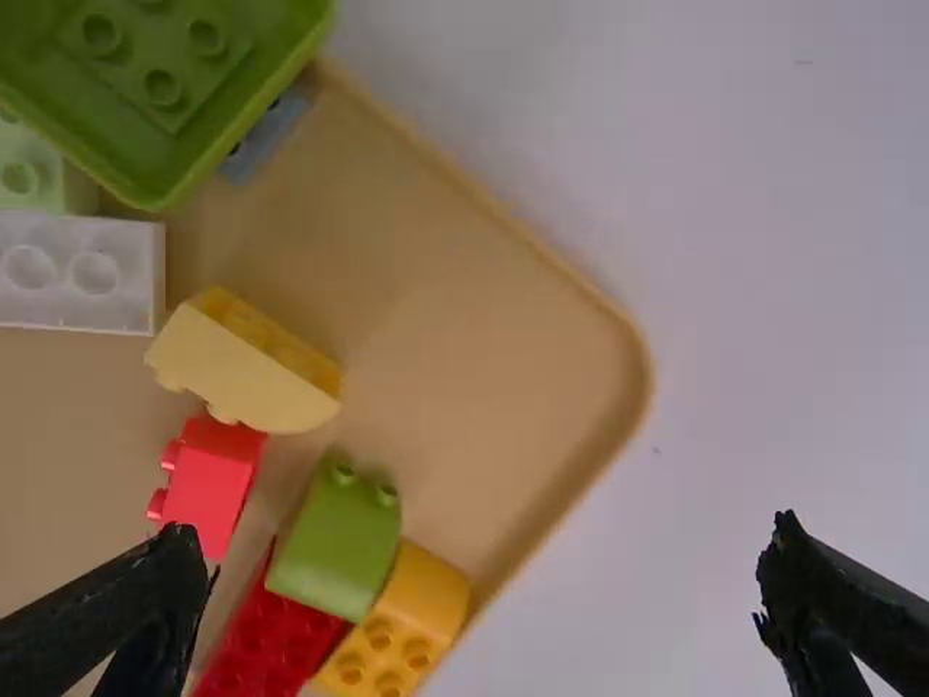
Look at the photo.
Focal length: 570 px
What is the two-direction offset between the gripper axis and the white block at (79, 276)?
11.2 cm left, 2.3 cm up

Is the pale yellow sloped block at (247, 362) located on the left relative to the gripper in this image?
Yes

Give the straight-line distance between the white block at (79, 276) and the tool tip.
14.0 cm

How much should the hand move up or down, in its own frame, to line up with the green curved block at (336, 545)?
5.9 cm down

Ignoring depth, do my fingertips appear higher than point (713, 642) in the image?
Yes

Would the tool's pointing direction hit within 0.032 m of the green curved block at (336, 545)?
No

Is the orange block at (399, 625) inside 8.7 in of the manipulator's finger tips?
Yes

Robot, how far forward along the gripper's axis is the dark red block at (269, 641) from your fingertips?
5.6 cm

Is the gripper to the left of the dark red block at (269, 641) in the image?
No

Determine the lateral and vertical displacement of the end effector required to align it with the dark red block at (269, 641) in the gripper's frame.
7.0 cm left, 9.6 cm down

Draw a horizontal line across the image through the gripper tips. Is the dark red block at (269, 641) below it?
Yes

